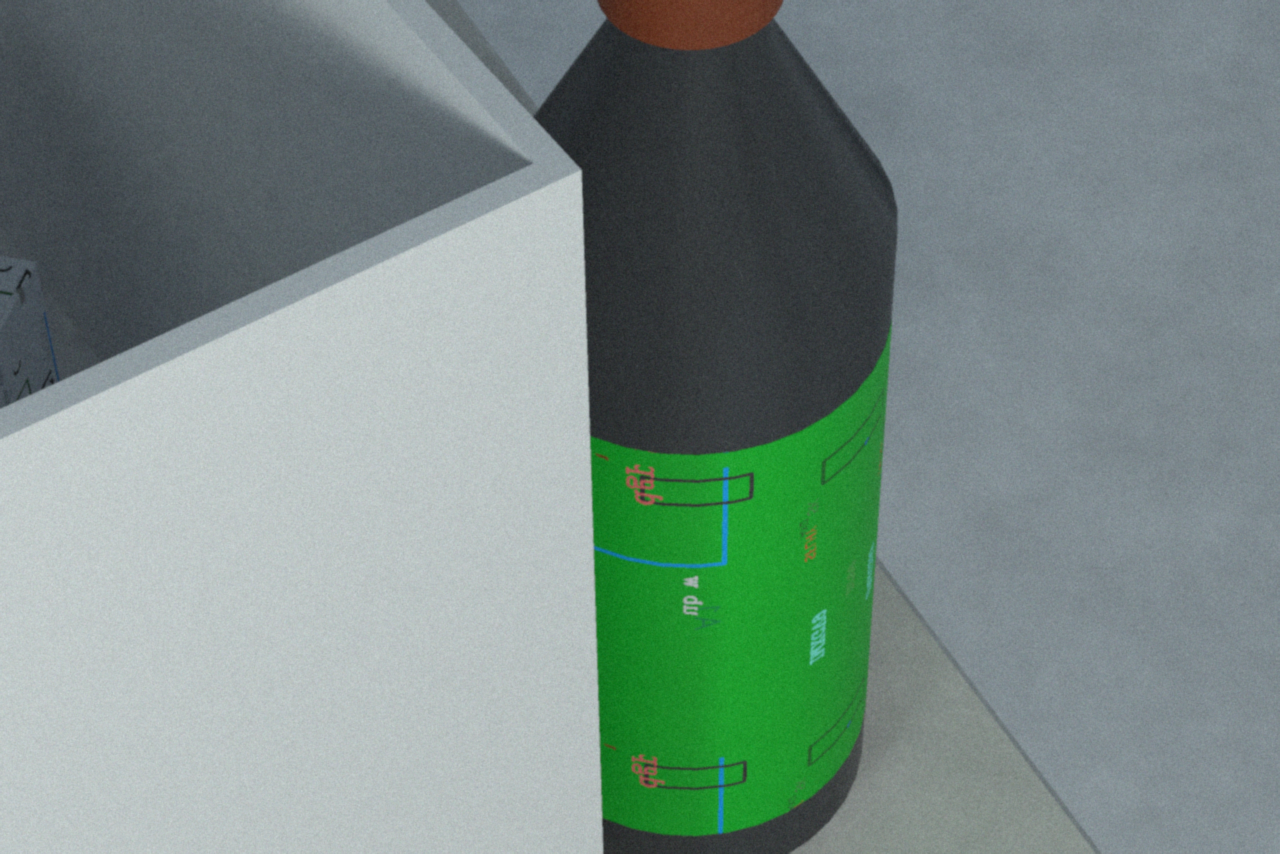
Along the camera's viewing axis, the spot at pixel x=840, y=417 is 57 cm out.
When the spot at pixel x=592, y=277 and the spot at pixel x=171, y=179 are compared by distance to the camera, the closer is the spot at pixel x=592, y=277.
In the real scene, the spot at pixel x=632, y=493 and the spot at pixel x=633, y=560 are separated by 2 cm, point to point.
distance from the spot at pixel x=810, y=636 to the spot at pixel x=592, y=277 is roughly 10 cm
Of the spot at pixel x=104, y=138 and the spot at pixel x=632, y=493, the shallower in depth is the spot at pixel x=632, y=493.
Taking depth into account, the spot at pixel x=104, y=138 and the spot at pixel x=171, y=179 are 3 cm apart.
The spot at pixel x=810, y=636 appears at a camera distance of 61 cm.
